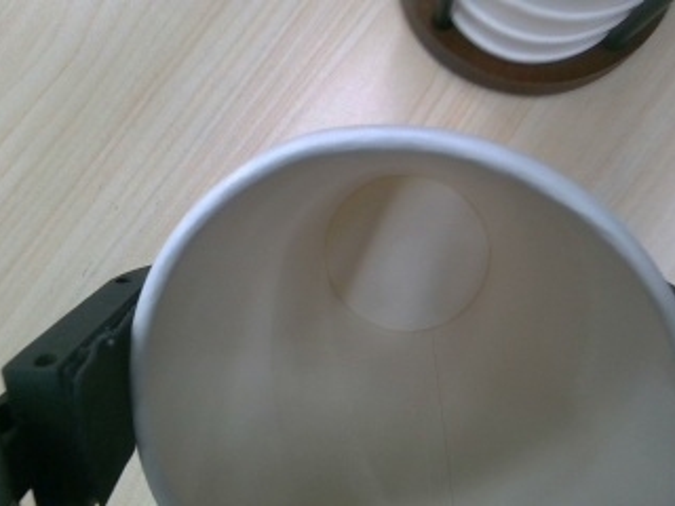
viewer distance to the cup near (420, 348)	15.8 cm
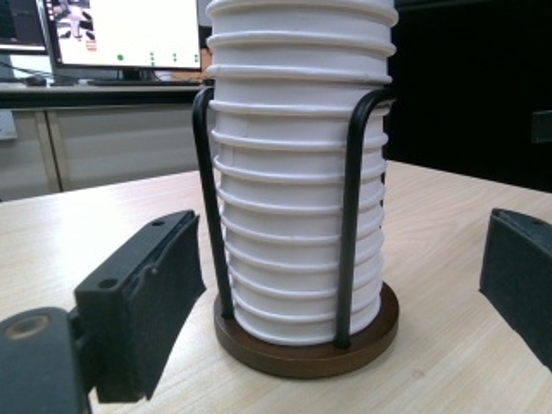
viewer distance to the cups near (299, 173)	15.5 cm
